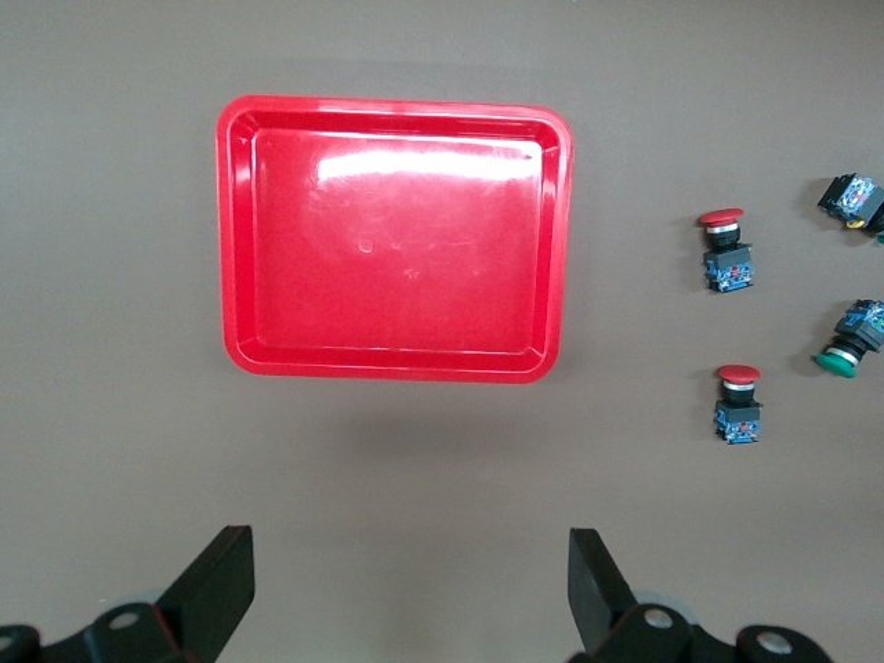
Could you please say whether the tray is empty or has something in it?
The tray is empty.
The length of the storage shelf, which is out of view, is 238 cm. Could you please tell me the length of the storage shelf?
The storage shelf is 238 cm long.
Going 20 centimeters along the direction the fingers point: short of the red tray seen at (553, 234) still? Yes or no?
Yes
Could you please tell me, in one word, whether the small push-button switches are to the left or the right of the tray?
Right
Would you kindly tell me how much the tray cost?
I'm sorry, but I can't tell the tray's price from the photo.
